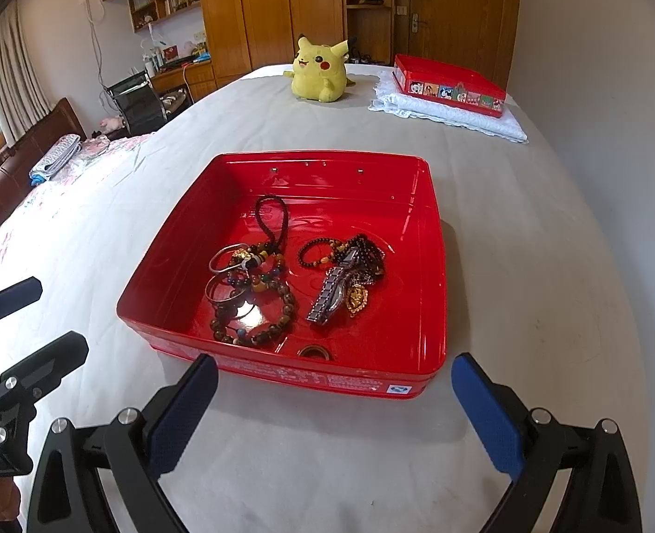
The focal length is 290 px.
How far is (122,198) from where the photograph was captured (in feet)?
1.323

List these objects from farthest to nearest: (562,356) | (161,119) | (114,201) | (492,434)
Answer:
(161,119), (114,201), (562,356), (492,434)

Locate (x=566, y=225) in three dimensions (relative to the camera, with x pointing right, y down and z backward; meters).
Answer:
(0.354, -0.067, -0.311)

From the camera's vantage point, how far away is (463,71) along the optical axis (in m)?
0.605

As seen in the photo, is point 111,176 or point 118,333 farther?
point 111,176

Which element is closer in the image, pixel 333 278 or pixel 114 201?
pixel 333 278

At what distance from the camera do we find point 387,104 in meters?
0.536

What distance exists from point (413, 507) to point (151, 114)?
2.645 meters

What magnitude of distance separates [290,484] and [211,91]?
268.2 cm

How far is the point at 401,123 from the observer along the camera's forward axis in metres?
0.491

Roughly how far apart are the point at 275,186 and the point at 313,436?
0.917 feet

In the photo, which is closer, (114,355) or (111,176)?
(114,355)

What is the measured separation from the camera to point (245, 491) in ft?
0.512

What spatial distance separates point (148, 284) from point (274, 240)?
0.140m

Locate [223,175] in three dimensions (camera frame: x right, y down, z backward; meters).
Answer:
(-0.130, -0.114, -0.330)

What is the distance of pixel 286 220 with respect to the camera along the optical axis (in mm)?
325

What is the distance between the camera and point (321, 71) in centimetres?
50.6

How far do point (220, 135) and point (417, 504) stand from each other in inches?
24.69

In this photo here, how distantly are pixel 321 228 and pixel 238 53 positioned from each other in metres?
2.245

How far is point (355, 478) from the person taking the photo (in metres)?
0.161

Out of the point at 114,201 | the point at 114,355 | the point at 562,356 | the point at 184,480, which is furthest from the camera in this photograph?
the point at 114,201

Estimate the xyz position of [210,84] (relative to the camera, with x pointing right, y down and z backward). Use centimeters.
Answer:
(-100.6, -156.9, -193.7)

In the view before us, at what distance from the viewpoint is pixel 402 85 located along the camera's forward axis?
54.1 cm
